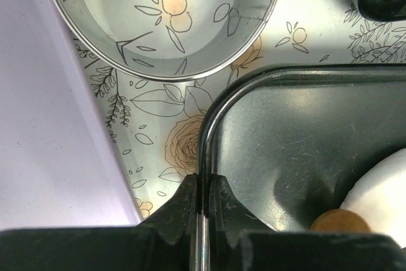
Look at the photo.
> Lateral shift needed to align the end effector with the lilac board at 6,119? Reply in plain English.
The sideways correction needed to align the end effector with the lilac board at 6,119 is 8.8 cm left.
> camera to the lilac board at 6,119 distance pls
Reply in plain English.
Relative to the camera, the lilac board at 6,119 sits at a depth of 11.7 cm.
